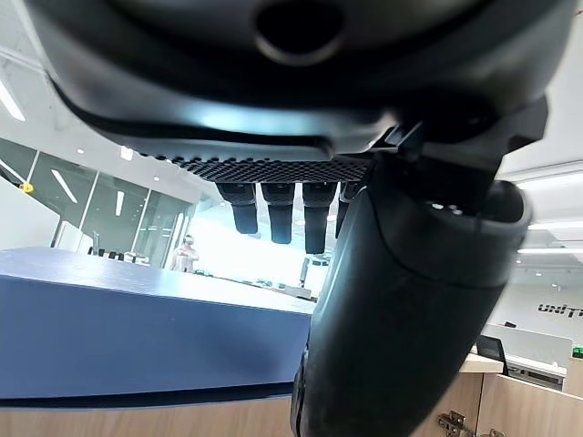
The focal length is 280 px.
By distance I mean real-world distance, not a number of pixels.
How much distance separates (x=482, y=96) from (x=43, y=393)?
0.15 metres

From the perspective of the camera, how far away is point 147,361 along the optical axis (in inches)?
4.16

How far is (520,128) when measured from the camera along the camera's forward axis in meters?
0.06

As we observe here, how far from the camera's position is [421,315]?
0.201 ft

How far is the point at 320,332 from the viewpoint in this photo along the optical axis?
74mm

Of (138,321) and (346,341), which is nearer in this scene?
(346,341)

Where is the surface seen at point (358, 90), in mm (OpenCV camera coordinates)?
(10, -25, 50)

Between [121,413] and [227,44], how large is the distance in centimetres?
14.4

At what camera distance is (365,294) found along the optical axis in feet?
0.21

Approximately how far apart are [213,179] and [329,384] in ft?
0.24

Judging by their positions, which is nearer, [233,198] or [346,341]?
[346,341]

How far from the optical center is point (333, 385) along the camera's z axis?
7.2 centimetres

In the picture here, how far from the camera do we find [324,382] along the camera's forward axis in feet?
0.24

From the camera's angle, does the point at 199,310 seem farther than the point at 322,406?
Yes

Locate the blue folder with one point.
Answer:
(138, 329)

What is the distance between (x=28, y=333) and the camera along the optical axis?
0.276 feet

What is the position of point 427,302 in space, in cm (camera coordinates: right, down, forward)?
(2.7, 1.6, 6.0)

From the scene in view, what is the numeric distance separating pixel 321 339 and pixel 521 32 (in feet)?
0.24
